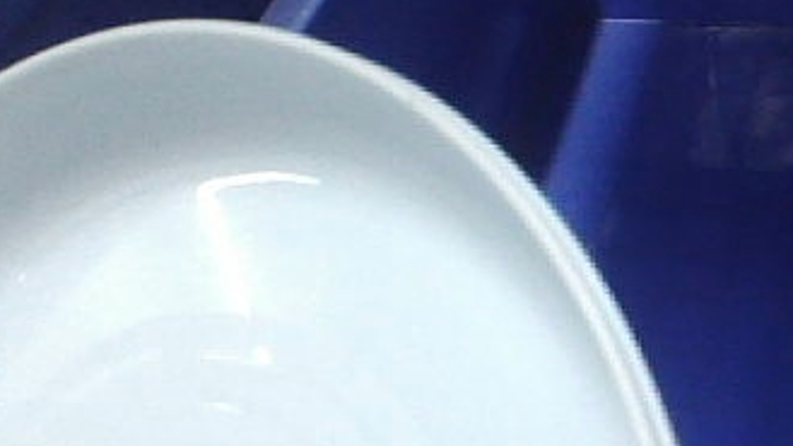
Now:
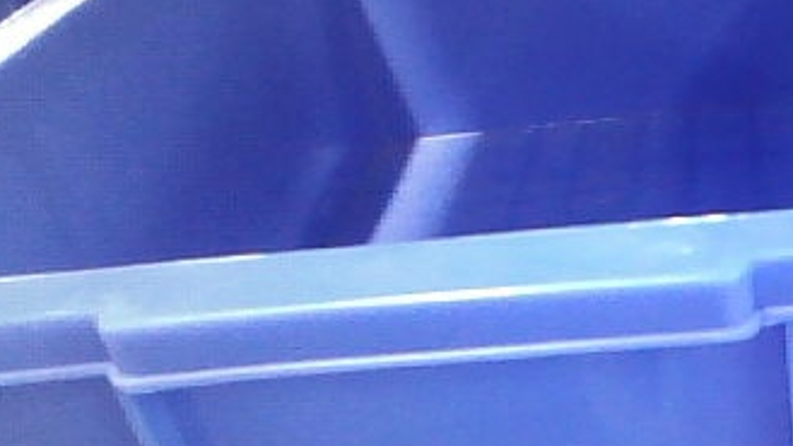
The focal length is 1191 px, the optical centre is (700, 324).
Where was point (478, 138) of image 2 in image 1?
[659, 27]
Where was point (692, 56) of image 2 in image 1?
out of view
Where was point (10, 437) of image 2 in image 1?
out of view
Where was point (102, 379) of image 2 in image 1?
out of view
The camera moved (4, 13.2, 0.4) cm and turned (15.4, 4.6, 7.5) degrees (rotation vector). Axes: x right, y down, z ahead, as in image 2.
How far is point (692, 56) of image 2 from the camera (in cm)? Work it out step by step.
Match in image 1: out of view, so can't triangulate
Depth ≈ 66.1 cm
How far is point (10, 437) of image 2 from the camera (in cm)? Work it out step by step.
Match in image 1: out of view, so can't triangulate
Depth ≈ 24.8 cm
